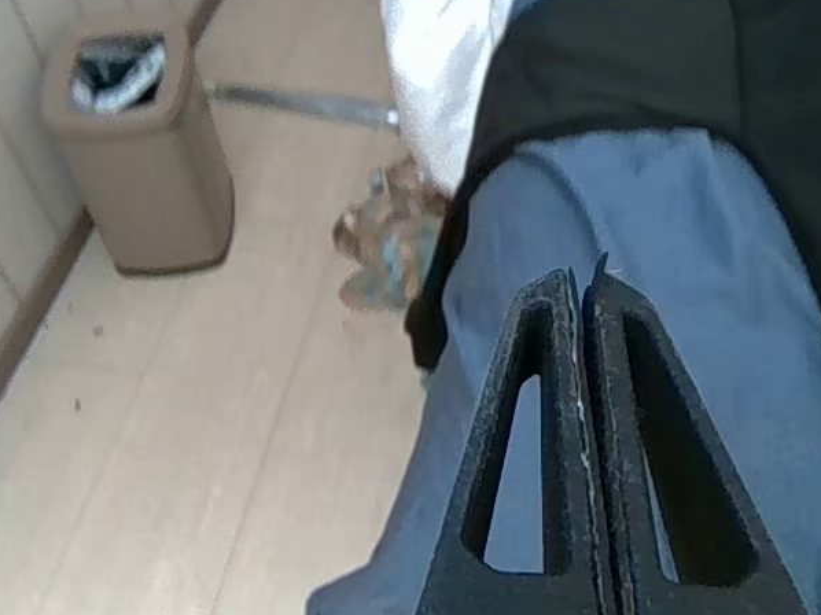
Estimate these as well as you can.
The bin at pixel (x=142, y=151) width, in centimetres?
19.4 cm
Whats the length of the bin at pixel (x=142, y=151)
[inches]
14.6 in
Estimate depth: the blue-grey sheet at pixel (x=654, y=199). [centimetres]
61.0 cm
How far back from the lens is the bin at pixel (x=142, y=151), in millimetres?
1179 mm
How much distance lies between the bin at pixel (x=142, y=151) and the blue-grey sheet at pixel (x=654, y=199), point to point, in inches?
32.4 in
